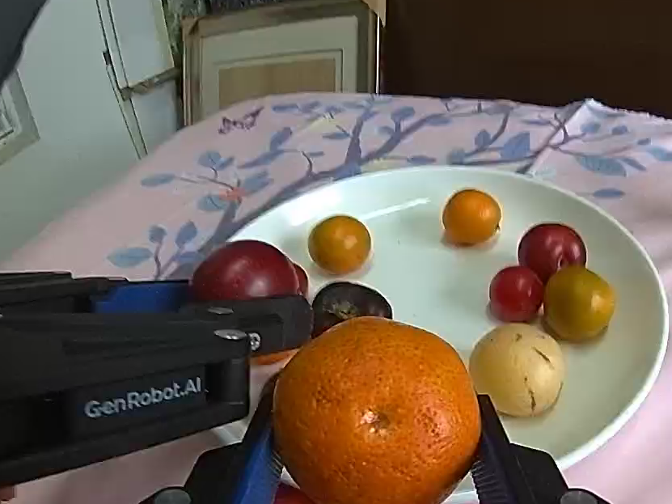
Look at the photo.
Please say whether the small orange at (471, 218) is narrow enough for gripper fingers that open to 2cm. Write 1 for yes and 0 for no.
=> 0
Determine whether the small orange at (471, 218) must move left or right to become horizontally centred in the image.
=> left
